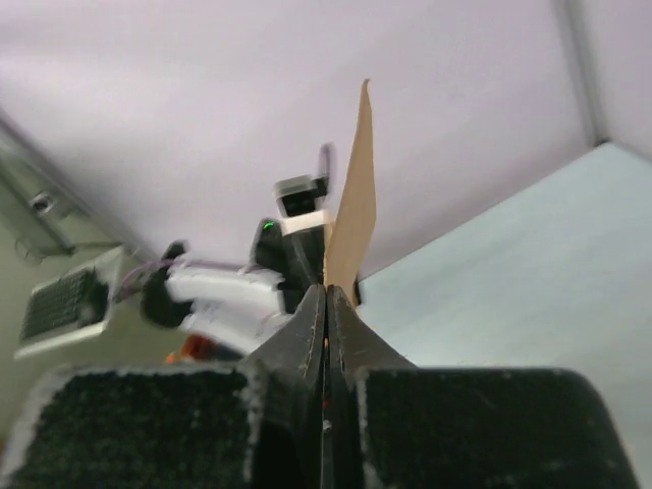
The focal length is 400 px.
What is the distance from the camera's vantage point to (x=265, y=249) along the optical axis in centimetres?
52.9

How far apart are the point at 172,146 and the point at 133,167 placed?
0.10 metres

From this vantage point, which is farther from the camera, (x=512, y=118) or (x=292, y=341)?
(x=512, y=118)

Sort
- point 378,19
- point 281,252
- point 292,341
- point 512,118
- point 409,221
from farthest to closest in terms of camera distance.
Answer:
point 409,221 → point 512,118 → point 378,19 → point 281,252 → point 292,341

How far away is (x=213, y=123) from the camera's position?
0.81 meters

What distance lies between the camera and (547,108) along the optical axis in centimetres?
86.1

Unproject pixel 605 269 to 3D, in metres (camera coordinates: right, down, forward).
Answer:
(0.466, 0.038, 0.667)

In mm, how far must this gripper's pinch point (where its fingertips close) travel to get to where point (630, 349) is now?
612

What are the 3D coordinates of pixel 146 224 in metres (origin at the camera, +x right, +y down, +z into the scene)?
(-0.430, -0.052, 0.924)

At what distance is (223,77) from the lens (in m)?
0.76

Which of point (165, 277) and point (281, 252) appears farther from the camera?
point (165, 277)

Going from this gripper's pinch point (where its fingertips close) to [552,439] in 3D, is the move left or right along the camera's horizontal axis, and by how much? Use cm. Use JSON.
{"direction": "right", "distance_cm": 1.8}

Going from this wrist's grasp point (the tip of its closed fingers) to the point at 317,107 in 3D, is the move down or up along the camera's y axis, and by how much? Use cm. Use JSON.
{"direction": "up", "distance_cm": 30.1}

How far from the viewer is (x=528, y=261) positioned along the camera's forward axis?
76.7 centimetres

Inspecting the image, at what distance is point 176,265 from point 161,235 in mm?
362

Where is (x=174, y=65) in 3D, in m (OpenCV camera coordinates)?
(-0.290, -0.338, 0.735)

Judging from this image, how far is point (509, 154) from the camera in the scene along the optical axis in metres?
0.92

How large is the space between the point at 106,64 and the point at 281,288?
54.4cm

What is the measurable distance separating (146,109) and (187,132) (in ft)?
0.28

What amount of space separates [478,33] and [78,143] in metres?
0.82

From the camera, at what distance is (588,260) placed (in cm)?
69.6

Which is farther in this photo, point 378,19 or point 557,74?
point 557,74

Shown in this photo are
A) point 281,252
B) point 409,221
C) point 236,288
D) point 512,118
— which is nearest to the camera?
point 281,252

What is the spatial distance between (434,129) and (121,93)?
636mm

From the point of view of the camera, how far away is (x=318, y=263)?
17.30 inches

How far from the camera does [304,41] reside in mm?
736

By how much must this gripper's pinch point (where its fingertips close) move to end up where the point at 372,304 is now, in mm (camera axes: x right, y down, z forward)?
(98, 115, 779)
